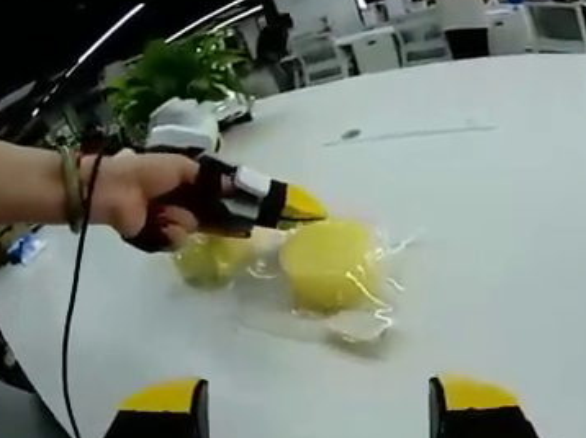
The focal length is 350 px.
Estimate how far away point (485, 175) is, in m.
0.360
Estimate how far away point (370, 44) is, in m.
2.856
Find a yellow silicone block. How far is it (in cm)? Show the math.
Position in the image: (328, 265)
Opposite edges: (286, 275), (373, 257)
Span in pixels = √((373 - 286)² + (275 - 257)²) = 89 px
Actual span ≈ 7.1 cm
Depth = focal length · actual span / span in pixels = 350 · 7.1 / 89 = 27.9 cm
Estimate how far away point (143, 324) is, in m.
0.339
